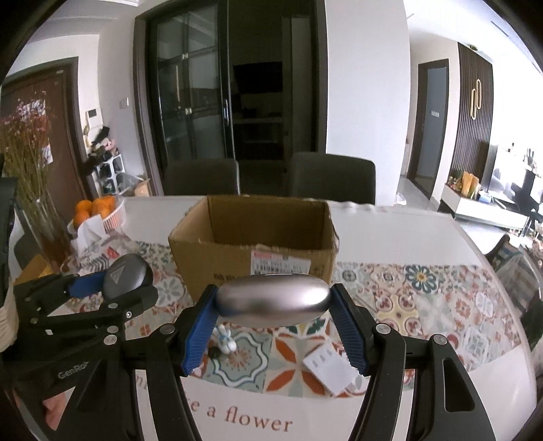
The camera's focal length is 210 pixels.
Prompt: Work out which of the point at (284, 118) and the point at (414, 121) is closer to the camera.
Response: the point at (284, 118)

Prompt: Let me check the distance from the point at (414, 121) to the point at (428, 187).
Response: 1.18 metres

Prompt: For this image, determine the depth of the point at (233, 328).
Response: 0.33 metres

Prompt: how far the point at (401, 264) from the point at (377, 379)
Response: 0.47 metres

